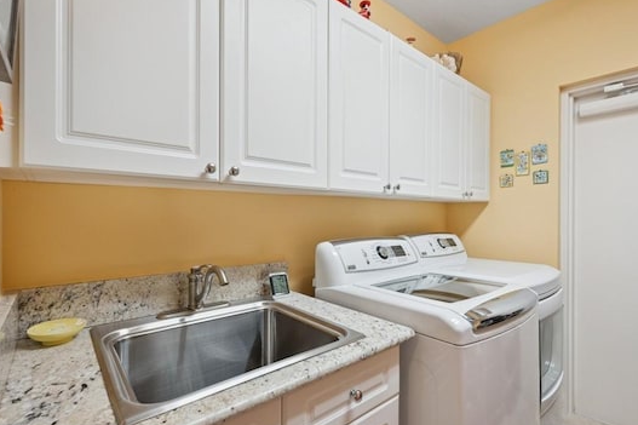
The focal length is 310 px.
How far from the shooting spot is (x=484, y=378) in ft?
3.65

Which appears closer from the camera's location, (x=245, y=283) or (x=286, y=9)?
(x=286, y=9)

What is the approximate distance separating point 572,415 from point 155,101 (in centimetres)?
294

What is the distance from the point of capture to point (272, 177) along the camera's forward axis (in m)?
1.11

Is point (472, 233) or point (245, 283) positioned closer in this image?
point (245, 283)

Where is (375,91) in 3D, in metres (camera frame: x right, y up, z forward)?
(0.27, 0.58, 1.53)

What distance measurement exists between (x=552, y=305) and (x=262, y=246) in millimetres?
1473

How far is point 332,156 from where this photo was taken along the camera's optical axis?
1326 mm

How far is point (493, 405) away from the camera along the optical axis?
1154 millimetres

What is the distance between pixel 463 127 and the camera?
2157 mm

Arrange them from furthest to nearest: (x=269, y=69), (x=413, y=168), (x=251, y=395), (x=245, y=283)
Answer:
(x=413, y=168)
(x=245, y=283)
(x=269, y=69)
(x=251, y=395)

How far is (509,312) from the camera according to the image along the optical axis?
1.20 m

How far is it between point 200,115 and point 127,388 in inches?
29.3

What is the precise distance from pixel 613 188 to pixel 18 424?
9.31ft

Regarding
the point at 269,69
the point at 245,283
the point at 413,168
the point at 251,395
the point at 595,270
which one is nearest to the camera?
the point at 251,395

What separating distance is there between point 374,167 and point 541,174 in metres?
1.41

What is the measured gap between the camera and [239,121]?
1018 millimetres

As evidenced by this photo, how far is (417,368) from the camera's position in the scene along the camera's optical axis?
3.73 feet

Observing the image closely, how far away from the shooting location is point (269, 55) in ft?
3.62

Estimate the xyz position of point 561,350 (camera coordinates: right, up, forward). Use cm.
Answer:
(128, -74, 179)

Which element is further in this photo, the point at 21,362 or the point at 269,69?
the point at 269,69

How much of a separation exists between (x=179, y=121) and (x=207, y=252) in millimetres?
605

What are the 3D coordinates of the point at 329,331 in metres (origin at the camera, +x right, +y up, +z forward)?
(0.03, -0.40, 1.07)
